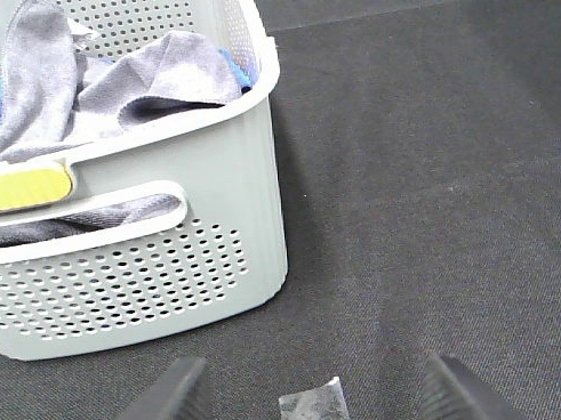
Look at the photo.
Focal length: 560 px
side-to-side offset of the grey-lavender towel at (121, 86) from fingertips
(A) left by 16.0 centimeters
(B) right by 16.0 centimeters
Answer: A
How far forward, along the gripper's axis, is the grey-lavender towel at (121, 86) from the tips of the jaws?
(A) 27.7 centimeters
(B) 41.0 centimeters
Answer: B
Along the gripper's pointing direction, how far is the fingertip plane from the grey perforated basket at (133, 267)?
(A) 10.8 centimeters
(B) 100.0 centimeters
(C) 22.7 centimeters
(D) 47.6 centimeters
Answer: C
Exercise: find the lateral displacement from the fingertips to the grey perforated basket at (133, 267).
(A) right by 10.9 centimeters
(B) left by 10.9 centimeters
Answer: B
